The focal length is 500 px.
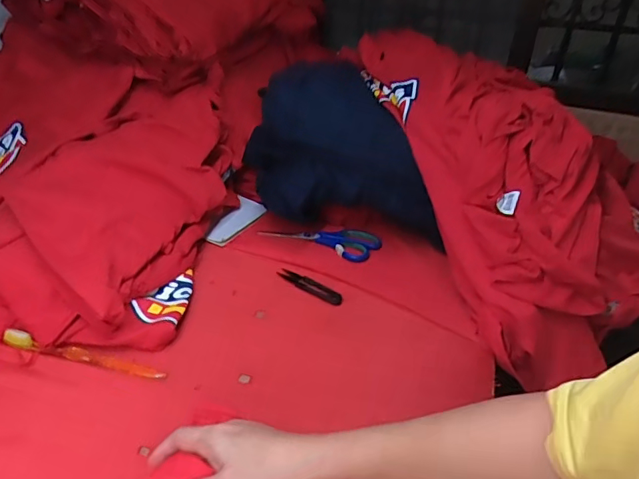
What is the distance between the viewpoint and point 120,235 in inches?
23.66

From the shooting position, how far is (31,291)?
0.53 metres

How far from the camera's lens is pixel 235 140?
0.80 m

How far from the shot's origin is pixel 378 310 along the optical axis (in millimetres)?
655

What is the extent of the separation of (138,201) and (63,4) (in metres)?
0.44

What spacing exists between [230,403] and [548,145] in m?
0.49

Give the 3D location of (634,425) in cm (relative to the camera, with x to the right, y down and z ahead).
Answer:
(18.0, 10.6, 28.8)

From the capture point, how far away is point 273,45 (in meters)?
1.07

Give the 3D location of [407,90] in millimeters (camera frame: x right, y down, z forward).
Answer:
(130, -221, 744)

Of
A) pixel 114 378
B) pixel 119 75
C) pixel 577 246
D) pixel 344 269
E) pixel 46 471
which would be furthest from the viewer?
pixel 119 75

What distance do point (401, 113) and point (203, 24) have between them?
23.79 inches

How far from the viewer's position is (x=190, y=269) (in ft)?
2.14

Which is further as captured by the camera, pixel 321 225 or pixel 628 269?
pixel 321 225

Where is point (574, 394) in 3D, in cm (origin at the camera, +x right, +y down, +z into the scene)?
(17.6, 10.7, 34.8)

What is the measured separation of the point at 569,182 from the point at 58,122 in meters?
0.74

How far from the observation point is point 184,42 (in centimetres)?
81.0

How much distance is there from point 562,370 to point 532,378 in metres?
0.04

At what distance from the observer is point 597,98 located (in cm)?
122.3

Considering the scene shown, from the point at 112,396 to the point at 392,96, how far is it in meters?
0.55

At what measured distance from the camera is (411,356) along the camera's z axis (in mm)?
601

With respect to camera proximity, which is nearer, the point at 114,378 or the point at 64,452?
the point at 64,452

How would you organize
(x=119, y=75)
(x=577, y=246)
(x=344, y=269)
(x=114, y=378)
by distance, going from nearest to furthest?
(x=114, y=378), (x=577, y=246), (x=344, y=269), (x=119, y=75)
